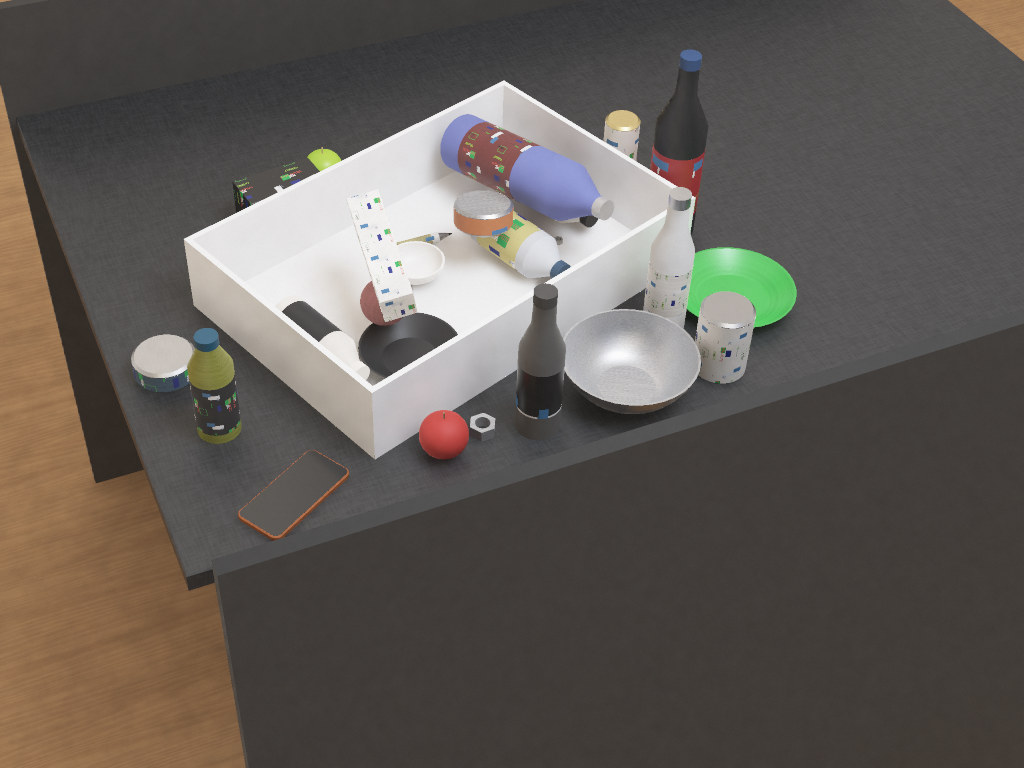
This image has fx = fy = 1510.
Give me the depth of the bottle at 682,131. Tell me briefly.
The bottle at 682,131 has a depth from the camera of 7.0 feet.
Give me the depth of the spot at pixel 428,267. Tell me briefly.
The spot at pixel 428,267 has a depth from the camera of 7.2 feet.
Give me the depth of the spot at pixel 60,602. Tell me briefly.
The spot at pixel 60,602 has a depth from the camera of 9.3 feet.
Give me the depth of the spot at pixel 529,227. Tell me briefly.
The spot at pixel 529,227 has a depth from the camera of 7.1 feet.
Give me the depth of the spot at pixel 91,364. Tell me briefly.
The spot at pixel 91,364 has a depth from the camera of 9.4 feet.
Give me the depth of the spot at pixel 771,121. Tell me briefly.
The spot at pixel 771,121 has a depth from the camera of 8.3 feet.
